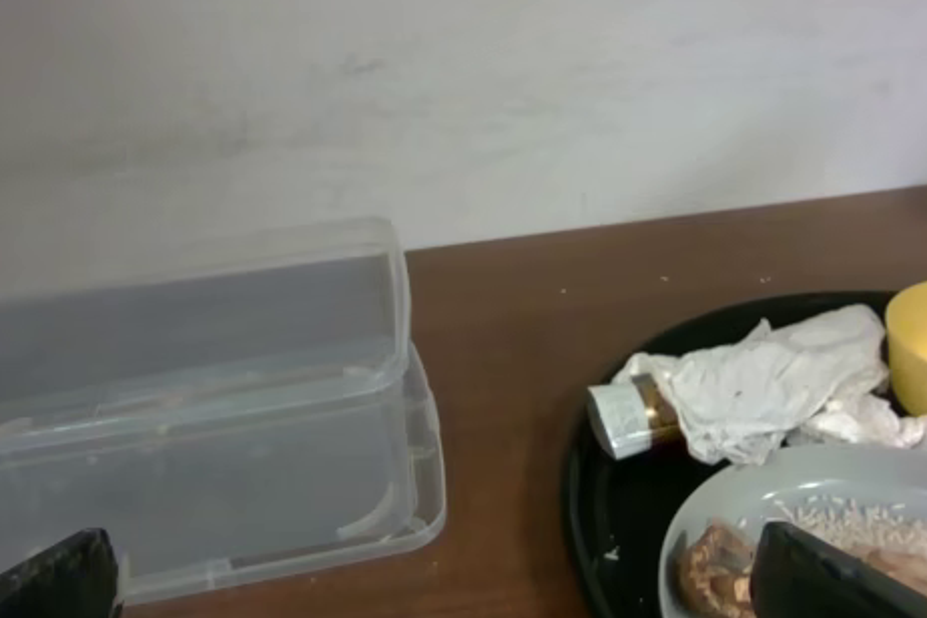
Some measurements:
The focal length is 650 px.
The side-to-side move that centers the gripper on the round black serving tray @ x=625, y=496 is 92 mm to the right.
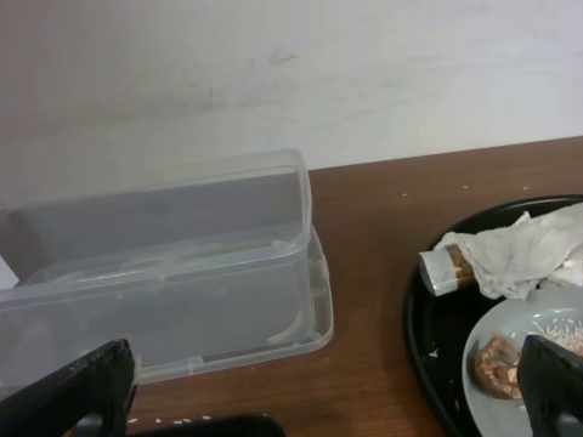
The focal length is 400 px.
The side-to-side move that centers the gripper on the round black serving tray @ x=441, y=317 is 92 mm to the right.
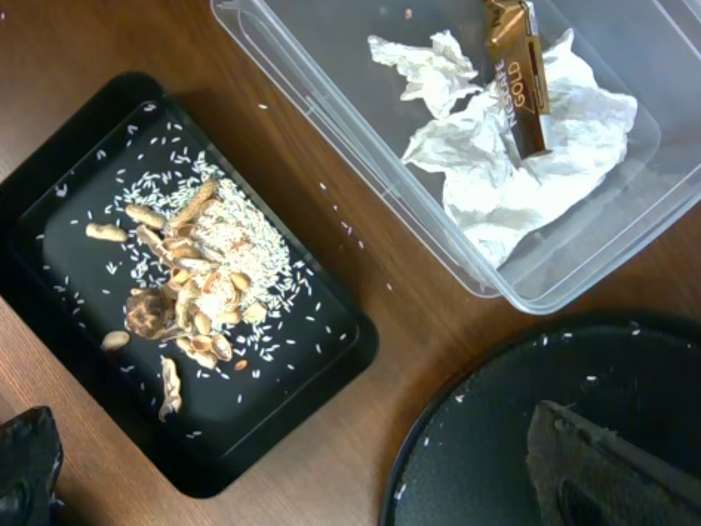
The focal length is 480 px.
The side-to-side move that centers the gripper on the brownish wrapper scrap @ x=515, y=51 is 151 mm to the right.
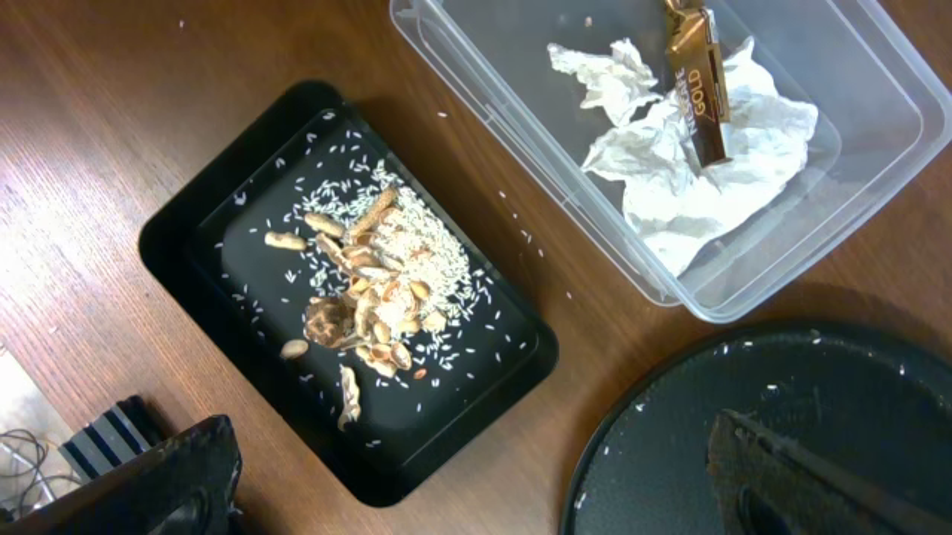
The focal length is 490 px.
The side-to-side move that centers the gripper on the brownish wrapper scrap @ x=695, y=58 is 151 mm to the right.
